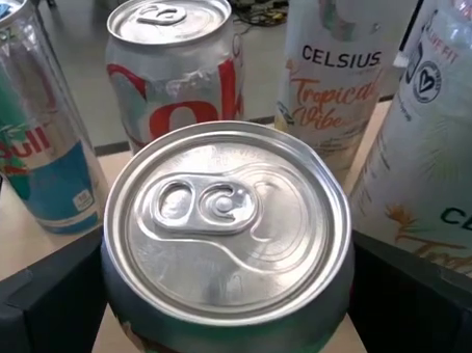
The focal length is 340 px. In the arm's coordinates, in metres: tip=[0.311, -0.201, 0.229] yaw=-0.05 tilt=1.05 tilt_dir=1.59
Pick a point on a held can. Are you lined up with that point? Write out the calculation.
Held can: pixel (226, 235)
Where the gripper would land, going straight down: (231, 244)
Offset right in the picture ~ -0.001 m
Offset up in the picture ~ -0.014 m (as if seen from straight overhead; perspective puts the point's pixel above the landing spot)
Picture right, in the arm's axes = (cos(yaw), sin(yaw)) = (cos(-0.05), sin(-0.05)) = (0.999, -0.050)
Picture up, in the arm's axes = (-sin(yaw), cos(yaw)) = (0.050, 0.999)
Move = offset right * picture right + offset up * picture up = -0.001 * (0.999, -0.050) + (-0.014) * (0.050, 0.999) = (-0.002, -0.014) m
Target = tip + move = (0.311, -0.201) + (-0.002, -0.014) = (0.309, -0.215) m
Distance to move = sqrt((-0.002)**2 + (-0.014)**2) = 0.014 m
Lined up (within 0.02 m)? 0.014 < 0.02, so yes
